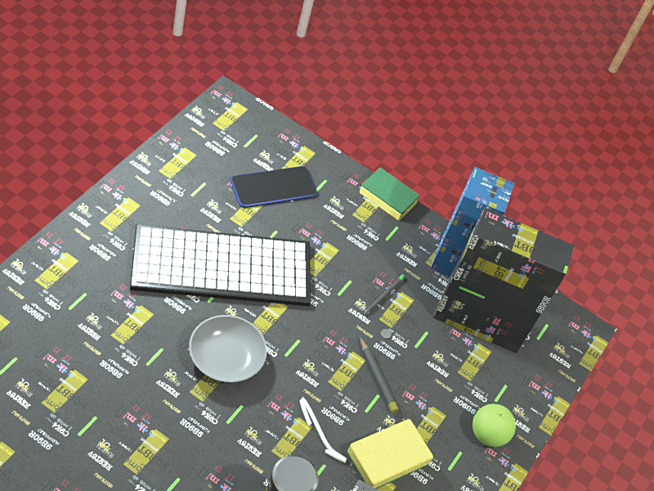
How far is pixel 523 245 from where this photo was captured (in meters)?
1.782

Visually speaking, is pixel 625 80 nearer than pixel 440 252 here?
No

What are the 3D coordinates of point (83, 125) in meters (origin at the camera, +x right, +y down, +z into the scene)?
(-0.664, -0.327, 3.105)

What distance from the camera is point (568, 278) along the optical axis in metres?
3.121

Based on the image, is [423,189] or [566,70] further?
[566,70]

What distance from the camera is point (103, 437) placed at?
1.707 meters

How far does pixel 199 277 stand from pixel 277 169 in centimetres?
29.3

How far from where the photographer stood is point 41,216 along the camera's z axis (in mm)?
2897

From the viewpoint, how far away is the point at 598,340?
200.2 centimetres

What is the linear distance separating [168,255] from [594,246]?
5.427 feet

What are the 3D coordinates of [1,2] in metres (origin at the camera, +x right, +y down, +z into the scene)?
(-0.951, -0.707, 3.321)

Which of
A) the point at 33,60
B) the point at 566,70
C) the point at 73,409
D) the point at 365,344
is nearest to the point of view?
the point at 73,409

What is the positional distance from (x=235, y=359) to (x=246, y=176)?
38.4cm

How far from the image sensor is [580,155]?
341.8cm

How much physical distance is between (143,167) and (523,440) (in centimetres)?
81.3

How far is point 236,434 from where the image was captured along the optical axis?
1.753m

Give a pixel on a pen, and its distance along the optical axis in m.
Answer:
[384,295], 1.960 m

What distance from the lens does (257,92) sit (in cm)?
330.9
